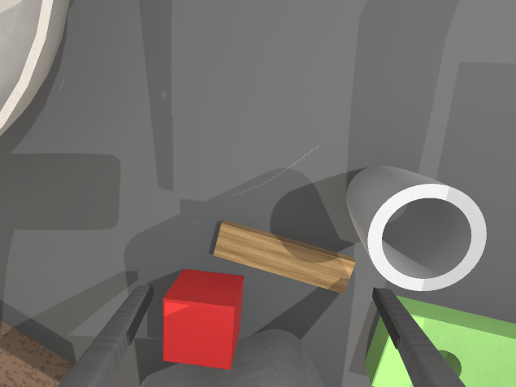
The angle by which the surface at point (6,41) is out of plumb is 83°.
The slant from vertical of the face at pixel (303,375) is 0°.
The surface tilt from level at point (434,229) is 88°.
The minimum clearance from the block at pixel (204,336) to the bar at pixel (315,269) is 8 mm.
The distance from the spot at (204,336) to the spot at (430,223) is 100 mm.
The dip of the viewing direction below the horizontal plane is 76°.
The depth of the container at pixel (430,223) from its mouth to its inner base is 48 mm.
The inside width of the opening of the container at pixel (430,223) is 25 mm.
